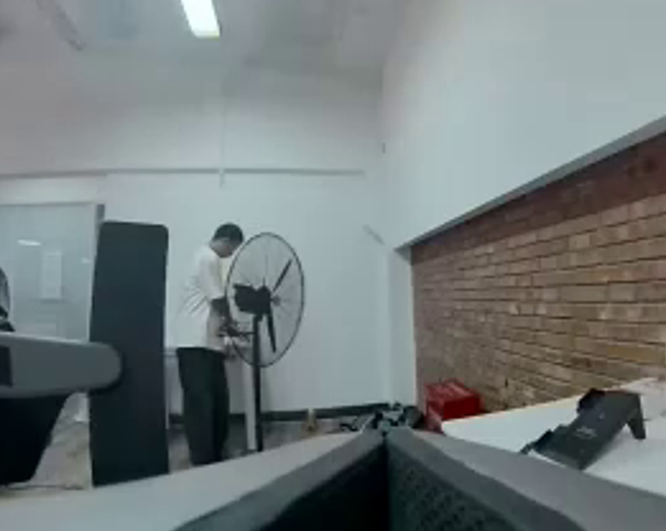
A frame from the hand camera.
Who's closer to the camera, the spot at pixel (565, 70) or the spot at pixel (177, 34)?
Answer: the spot at pixel (565, 70)
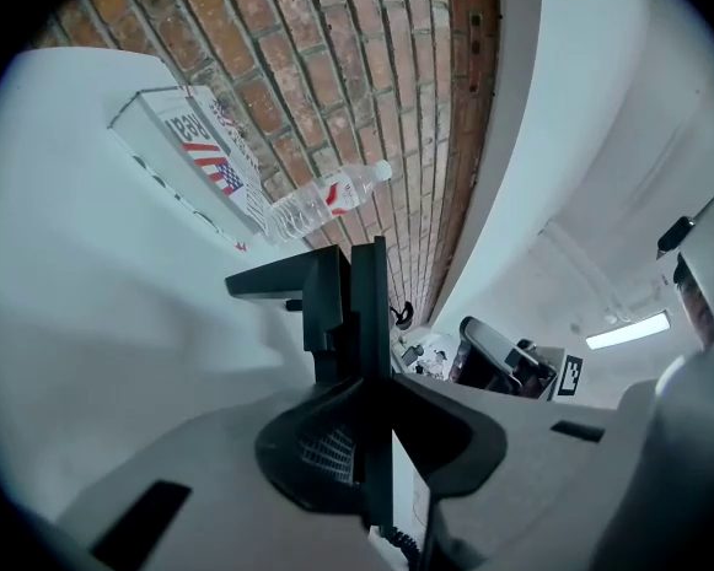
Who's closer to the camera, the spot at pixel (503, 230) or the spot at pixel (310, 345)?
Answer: the spot at pixel (310, 345)
